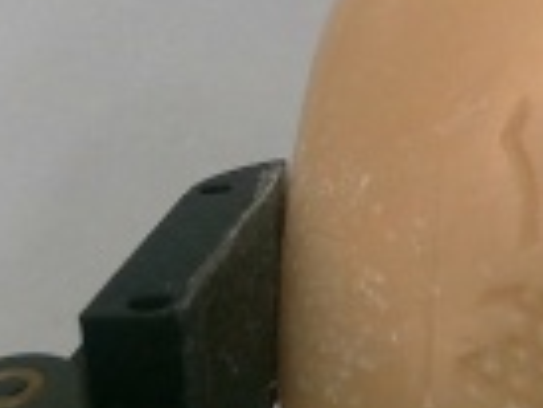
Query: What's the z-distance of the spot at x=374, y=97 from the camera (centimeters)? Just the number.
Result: 8.5
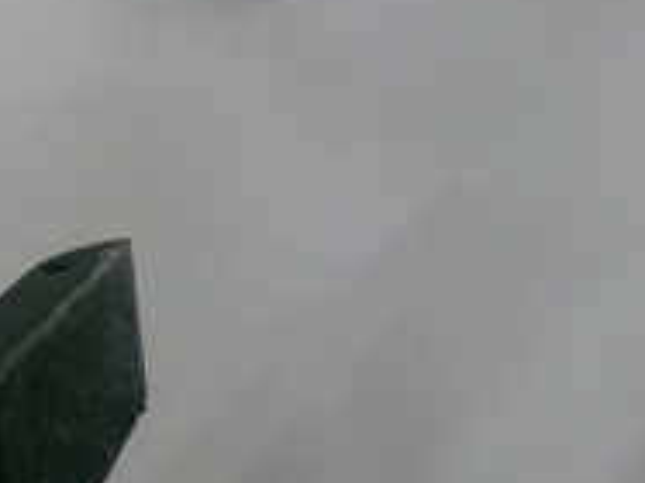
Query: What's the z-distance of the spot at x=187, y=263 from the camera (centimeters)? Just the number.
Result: 17.8
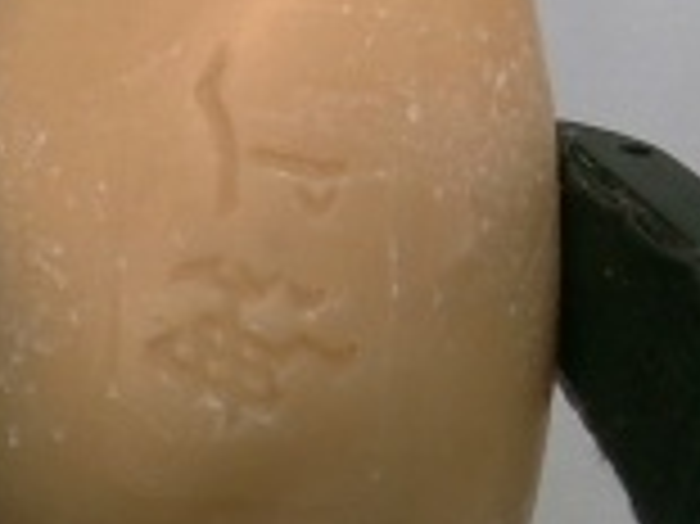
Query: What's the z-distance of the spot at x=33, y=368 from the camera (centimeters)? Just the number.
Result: 7.7
